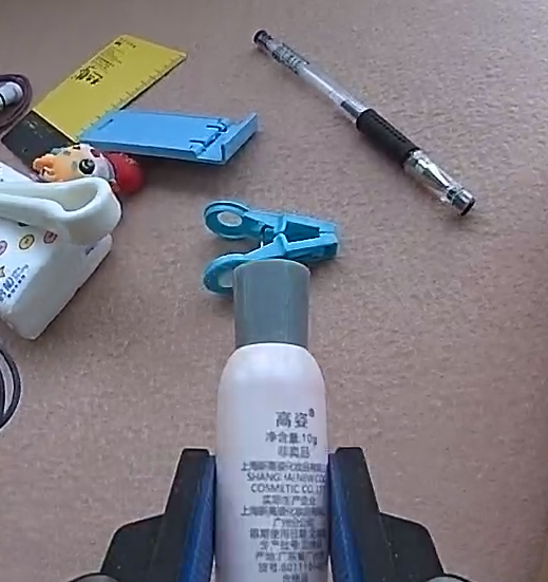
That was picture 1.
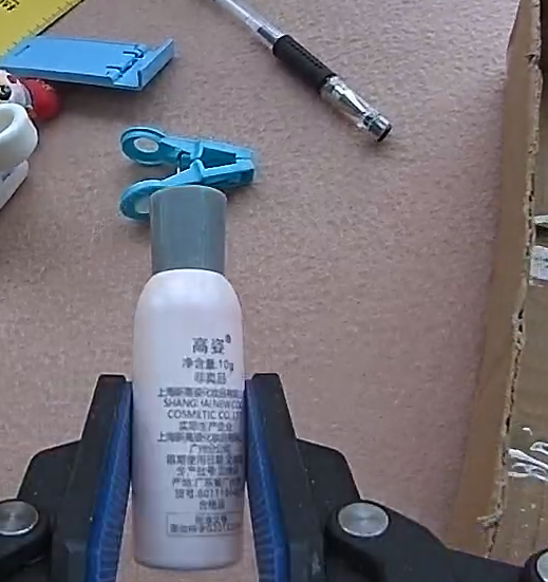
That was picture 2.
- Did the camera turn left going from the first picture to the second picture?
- No
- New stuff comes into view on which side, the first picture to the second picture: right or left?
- Right
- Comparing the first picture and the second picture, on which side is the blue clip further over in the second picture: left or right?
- Left
